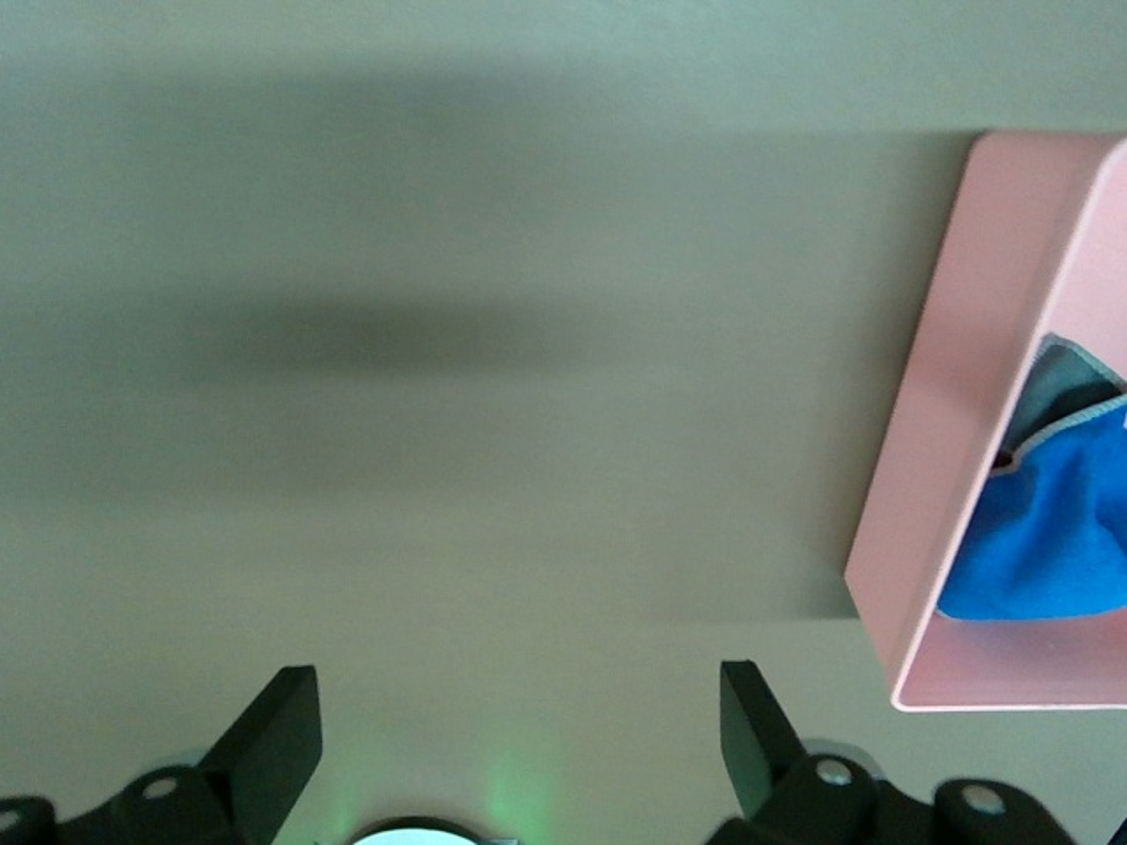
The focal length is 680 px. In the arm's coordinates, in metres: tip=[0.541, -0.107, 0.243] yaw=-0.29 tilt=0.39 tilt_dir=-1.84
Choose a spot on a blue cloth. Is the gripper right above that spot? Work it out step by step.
Blue cloth: pixel (1043, 553)
Where the gripper would land: (537, 321)
Gap right in the image ≈ 0.287 m
Gap up in the image ≈ -0.124 m
Image right, in the arm's axes = (cos(yaw), sin(yaw)) = (cos(-0.29), sin(-0.29)) = (0.958, -0.286)
Image up, in the arm's axes = (-sin(yaw), cos(yaw)) = (0.286, 0.958)
Move = gap right × image right + gap up × image up = 0.287 × (0.958, -0.286) + (-0.124) × (0.286, 0.958) = (0.239, -0.201) m
Goal = tip + move = (0.541, -0.107) + (0.239, -0.201) = (0.780, -0.308) m
Distance to move = √(0.239² + (-0.201)²) = 0.312 m
Lined up (within 0.02 m)? 0.312 ≥ 0.02, so no
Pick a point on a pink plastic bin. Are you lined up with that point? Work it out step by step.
Pink plastic bin: pixel (1031, 264)
Where the gripper would land: (537, 321)
Gap right in the image ≈ 0.215 m
Gap up in the image ≈ 0.049 m
Image right, in the arm's axes = (cos(yaw), sin(yaw)) = (cos(-0.29), sin(-0.29)) = (0.958, -0.286)
Image up, in the arm's axes = (-sin(yaw), cos(yaw)) = (0.286, 0.958)
Move = gap right × image right + gap up × image up = 0.215 × (0.958, -0.286) + 0.049 × (0.286, 0.958) = (0.220, -0.015) m
Goal = tip + move = (0.541, -0.107) + (0.220, -0.015) = (0.761, -0.122) m
Distance to move = √(0.220² + (-0.015)²) = 0.221 m
Lined up (within 0.02 m)? 0.221 ≥ 0.02, so no
